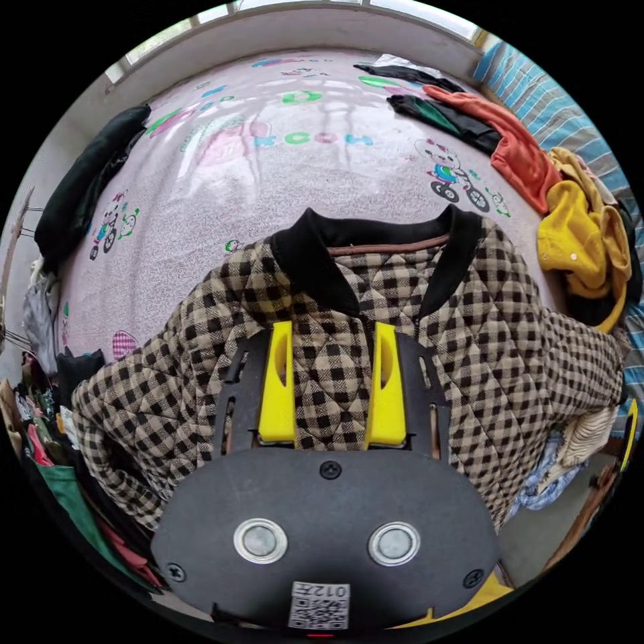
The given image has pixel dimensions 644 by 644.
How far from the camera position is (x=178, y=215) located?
19.4 cm

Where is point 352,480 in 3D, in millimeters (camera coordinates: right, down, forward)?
(8, 44, 43)

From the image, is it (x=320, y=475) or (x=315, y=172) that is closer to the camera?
(x=320, y=475)

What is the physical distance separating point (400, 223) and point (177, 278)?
0.939 feet

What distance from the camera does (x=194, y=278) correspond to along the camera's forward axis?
19.0 cm

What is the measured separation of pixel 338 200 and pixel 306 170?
7.2cm

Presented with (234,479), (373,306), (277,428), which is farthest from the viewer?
(373,306)

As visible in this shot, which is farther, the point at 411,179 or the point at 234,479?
the point at 411,179

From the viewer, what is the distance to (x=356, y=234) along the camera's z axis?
181 millimetres

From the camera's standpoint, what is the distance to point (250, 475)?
0.141 feet

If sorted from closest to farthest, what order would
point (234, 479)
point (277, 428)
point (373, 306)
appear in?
1. point (234, 479)
2. point (277, 428)
3. point (373, 306)

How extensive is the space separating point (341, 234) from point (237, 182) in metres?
0.174

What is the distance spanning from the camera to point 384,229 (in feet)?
0.597

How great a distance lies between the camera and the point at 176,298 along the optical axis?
18.9 centimetres

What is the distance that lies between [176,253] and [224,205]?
0.089m

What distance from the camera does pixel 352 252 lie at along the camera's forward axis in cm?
18.2

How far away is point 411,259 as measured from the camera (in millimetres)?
184

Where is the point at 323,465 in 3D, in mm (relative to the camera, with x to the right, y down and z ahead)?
(0, 41, 48)

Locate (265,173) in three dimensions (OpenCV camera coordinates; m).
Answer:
(-0.080, -0.212, 0.200)

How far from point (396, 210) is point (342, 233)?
0.089 metres

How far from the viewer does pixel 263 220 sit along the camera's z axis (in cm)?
19.6

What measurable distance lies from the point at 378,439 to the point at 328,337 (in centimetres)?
10.5
